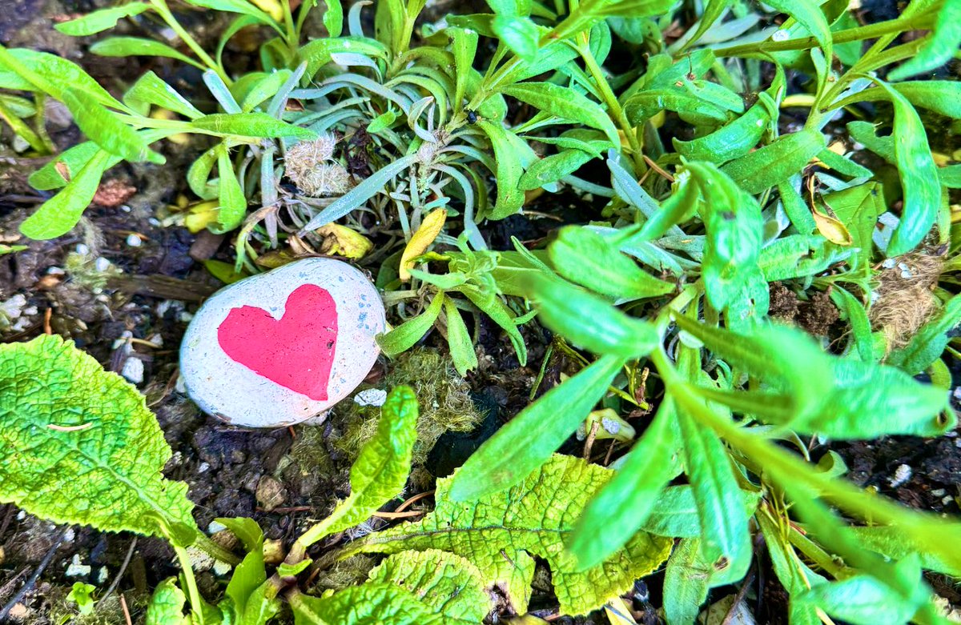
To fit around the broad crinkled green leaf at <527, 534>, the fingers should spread 5 cm.
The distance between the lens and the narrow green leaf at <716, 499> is 18 cm.
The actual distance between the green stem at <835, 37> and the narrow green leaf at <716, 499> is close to 12 cm.
